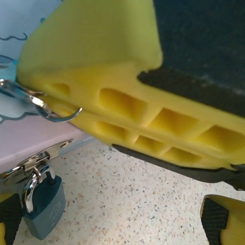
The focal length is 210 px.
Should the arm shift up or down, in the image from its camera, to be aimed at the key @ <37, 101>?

up

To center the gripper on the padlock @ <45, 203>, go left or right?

left

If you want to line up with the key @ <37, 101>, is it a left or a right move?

left

